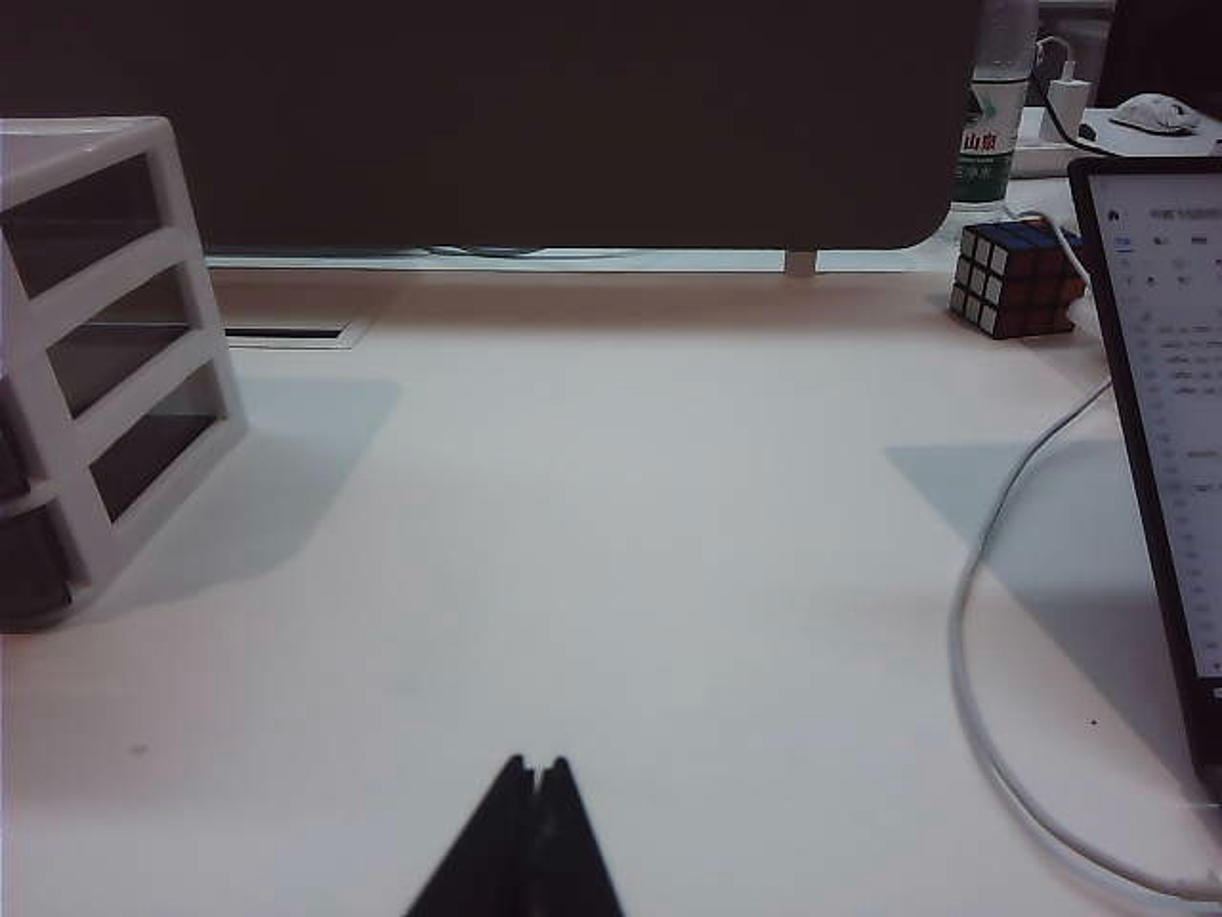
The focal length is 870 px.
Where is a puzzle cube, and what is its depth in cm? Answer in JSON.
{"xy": [1011, 281], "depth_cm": 55.2}
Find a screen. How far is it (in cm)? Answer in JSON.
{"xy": [1165, 404], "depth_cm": 29.4}
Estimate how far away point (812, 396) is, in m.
0.510
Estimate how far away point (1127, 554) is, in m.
0.380
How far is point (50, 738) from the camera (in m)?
0.292
